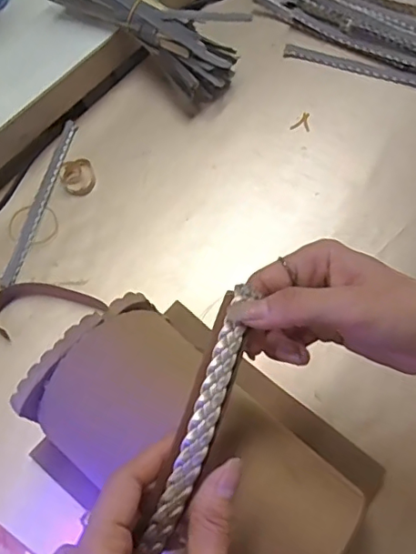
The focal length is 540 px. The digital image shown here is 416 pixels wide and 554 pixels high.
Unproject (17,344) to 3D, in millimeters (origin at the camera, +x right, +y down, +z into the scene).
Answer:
(-161, 57, 456)

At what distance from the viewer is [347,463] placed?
390 mm

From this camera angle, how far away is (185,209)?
1.686ft

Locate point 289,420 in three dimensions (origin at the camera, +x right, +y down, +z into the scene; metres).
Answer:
(0.060, 0.106, 0.401)

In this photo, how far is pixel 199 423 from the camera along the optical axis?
0.258 meters

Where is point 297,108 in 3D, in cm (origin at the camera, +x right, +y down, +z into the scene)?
(9.2, -17.5, 55.8)

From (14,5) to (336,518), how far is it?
1.966ft

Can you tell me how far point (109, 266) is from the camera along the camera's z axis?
0.485 meters

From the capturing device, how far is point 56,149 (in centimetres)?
54.1

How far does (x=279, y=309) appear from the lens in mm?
271

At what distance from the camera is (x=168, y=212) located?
0.515m

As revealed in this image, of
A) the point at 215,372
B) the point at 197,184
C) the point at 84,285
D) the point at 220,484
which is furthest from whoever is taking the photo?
the point at 197,184

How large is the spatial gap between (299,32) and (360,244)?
26.7 centimetres

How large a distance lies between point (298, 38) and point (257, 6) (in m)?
0.062

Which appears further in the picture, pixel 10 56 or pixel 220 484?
pixel 10 56

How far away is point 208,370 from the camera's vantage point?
10.62 inches

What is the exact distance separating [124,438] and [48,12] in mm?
475

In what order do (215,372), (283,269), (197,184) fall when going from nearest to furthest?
1. (215,372)
2. (283,269)
3. (197,184)

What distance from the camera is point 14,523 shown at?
0.398 meters

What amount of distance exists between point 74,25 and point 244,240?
0.308 meters

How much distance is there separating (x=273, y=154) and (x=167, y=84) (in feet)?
0.476

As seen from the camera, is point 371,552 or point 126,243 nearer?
point 371,552
